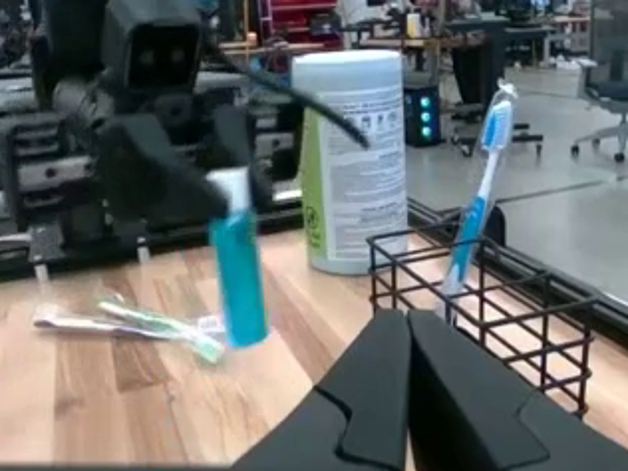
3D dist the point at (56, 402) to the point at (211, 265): 0.264 m
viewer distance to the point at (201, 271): 0.686 m
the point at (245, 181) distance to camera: 0.334 m
